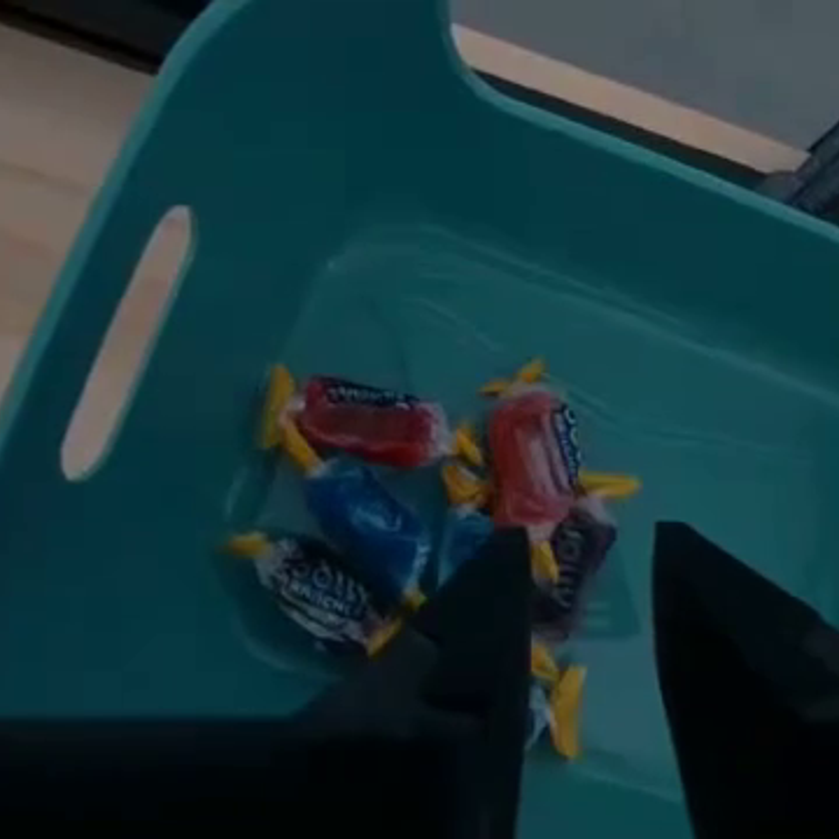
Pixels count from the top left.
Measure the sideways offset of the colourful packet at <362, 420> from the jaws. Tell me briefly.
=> Close to 4.2 cm to the left.
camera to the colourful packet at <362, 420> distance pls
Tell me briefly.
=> 17.0 cm.
